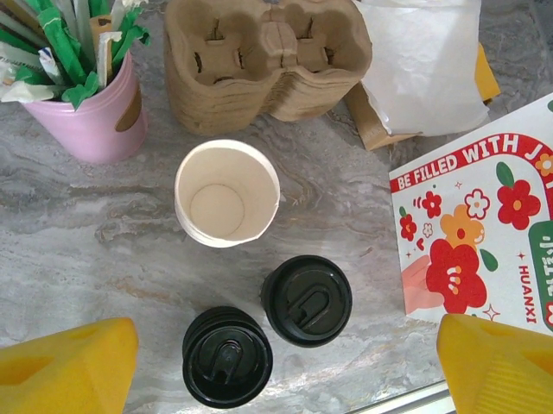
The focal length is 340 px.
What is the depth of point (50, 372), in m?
0.063
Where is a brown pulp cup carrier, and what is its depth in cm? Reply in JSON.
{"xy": [244, 59], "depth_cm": 35.8}
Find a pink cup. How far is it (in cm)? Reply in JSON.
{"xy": [104, 133], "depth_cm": 33.4}
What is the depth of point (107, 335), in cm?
8.0
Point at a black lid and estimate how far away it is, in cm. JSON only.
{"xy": [306, 295], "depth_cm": 32.1}
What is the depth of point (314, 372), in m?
0.431
